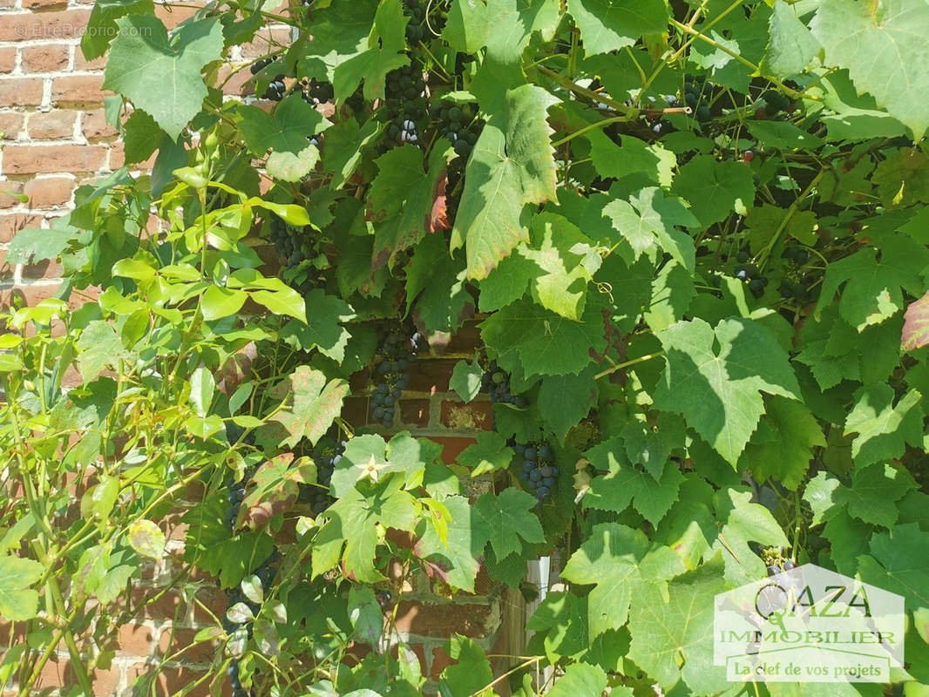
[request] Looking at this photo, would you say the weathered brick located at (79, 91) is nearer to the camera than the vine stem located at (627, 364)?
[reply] no
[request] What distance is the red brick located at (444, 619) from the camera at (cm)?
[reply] 179.5cm
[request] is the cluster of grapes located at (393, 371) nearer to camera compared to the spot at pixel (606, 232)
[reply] no
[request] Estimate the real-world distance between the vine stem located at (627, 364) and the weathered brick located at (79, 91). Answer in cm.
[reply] 132.3cm
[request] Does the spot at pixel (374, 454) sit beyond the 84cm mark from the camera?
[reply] yes
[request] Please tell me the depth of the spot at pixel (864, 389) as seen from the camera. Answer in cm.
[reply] 153.5cm
